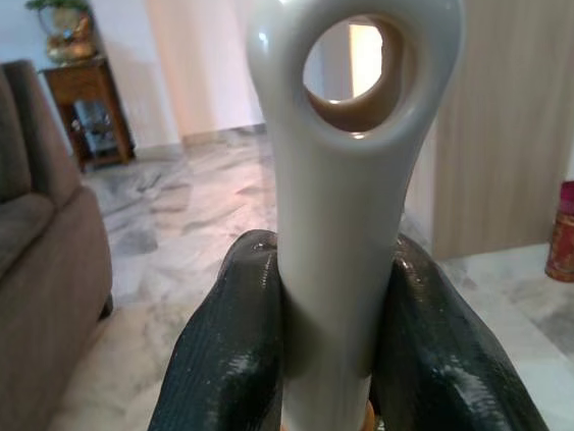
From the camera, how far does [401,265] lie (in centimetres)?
7.9

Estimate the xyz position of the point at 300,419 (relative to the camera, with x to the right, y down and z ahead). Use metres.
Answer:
(0.003, 0.043, 0.086)

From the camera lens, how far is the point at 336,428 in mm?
87

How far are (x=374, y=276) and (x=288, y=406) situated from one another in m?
0.037

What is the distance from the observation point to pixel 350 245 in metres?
0.064

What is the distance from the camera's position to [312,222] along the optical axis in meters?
0.064

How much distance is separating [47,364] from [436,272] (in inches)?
41.87

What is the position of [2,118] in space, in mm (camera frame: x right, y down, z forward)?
(-640, -218, 942)

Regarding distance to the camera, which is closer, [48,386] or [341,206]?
[341,206]

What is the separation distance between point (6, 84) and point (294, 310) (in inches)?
45.62

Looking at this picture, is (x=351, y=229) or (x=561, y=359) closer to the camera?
(x=351, y=229)

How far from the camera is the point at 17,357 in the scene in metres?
0.865

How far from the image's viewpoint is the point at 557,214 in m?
1.173

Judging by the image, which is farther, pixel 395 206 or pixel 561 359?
pixel 561 359

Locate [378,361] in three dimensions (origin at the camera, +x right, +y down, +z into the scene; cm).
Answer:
(1.8, 2.9, 8.2)

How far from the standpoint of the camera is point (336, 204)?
62 millimetres

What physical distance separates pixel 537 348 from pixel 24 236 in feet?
4.072

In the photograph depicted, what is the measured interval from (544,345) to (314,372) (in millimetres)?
1184

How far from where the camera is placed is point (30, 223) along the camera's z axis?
3.064ft

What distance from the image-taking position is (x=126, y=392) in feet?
3.548
